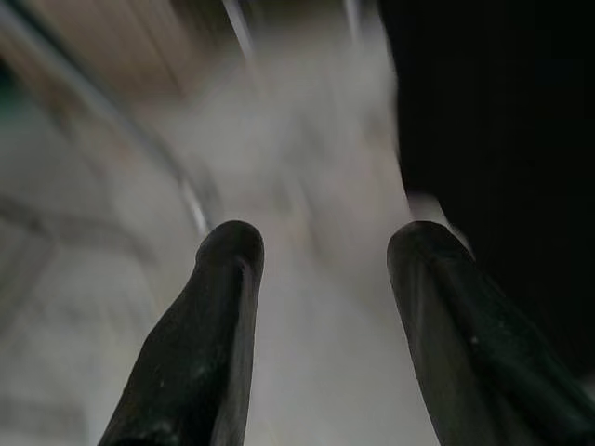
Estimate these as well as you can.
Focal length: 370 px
**Question:** Estimate how far from the lens the spot at (81, 283) is.
**Answer:** Approx. 86.3 centimetres

**Question:** Estimate how far from the lens the spot at (405, 323) is.
**Answer:** Approx. 9.7 centimetres

**Question:** Estimate how far from the lens the spot at (56, 383) is.
**Answer:** Approx. 78.6 centimetres

**Question:** Estimate how far from the lens the spot at (460, 295) is.
**Answer:** Approx. 6.7 centimetres

**Question:** Estimate how far from the lens the spot at (69, 383) is.
**Answer:** Approx. 78.1 centimetres

**Question:** Estimate how far from the lens the spot at (117, 252) is.
**Answer:** Approx. 88.1 centimetres

